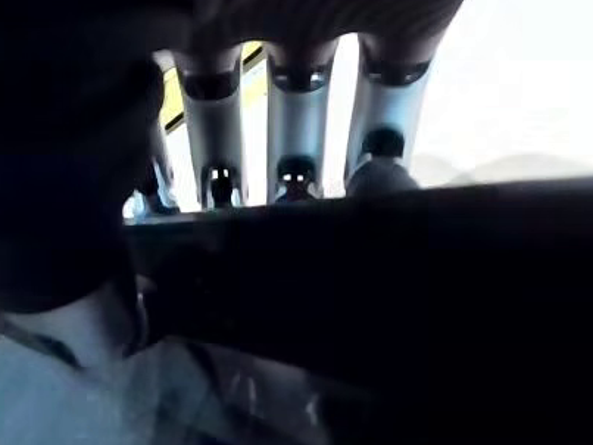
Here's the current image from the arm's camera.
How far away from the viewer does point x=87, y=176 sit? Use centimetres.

around 7.6 centimetres

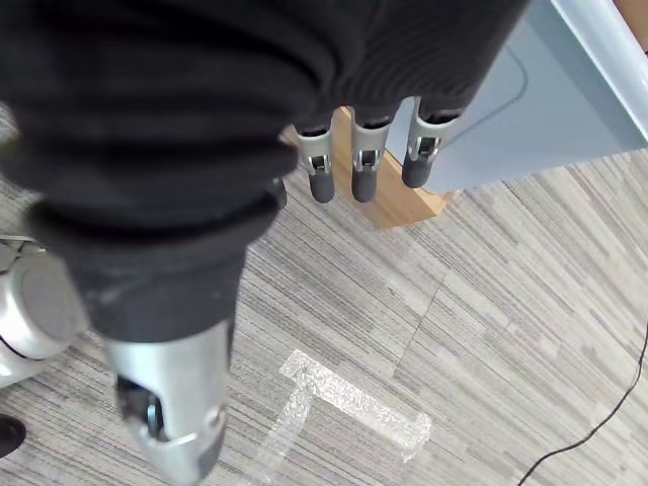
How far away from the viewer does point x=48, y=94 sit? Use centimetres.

around 8.1 centimetres

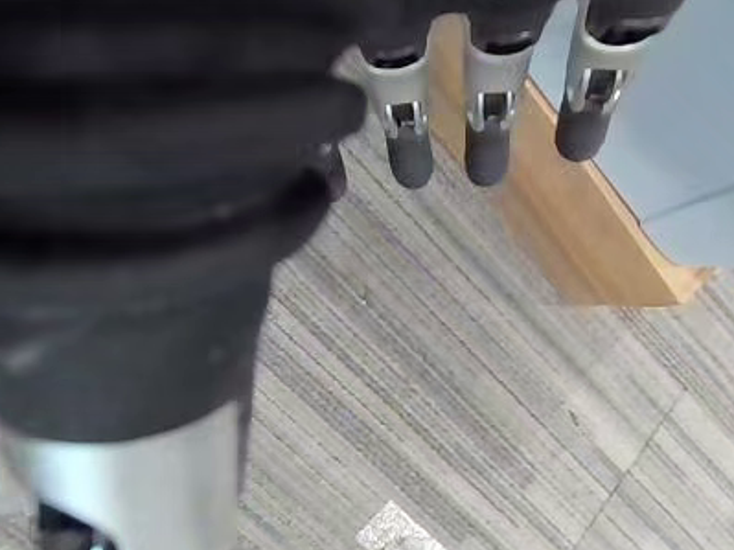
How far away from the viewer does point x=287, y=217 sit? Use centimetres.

around 8.1 centimetres

